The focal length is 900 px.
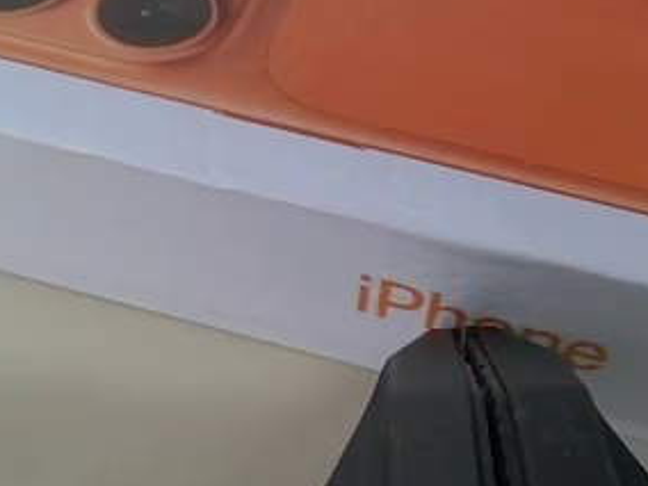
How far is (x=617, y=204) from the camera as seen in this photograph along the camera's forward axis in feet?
0.304

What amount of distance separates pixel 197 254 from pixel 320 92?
23mm

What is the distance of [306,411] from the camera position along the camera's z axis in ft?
0.368

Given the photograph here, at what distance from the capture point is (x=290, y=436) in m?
0.109

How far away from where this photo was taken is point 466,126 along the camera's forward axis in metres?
0.099

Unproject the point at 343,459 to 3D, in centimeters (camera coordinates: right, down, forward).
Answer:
(0.2, 1.8, 7.6)

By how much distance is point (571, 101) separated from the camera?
0.337 feet

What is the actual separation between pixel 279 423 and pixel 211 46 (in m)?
0.046

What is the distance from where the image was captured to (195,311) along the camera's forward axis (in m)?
0.116

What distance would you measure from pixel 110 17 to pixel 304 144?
0.031 metres

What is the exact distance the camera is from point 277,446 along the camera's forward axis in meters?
0.109

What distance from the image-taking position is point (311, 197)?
0.093 m

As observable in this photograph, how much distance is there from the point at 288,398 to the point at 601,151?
0.159ft

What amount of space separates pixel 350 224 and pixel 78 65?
0.123 feet

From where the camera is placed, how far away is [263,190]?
0.093 meters

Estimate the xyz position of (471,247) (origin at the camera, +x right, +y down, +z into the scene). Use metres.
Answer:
(0.015, 0.001, 0.090)

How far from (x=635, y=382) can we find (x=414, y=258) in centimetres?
3.0

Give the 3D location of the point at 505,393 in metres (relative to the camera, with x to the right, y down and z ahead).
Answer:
(0.016, 0.013, 0.077)
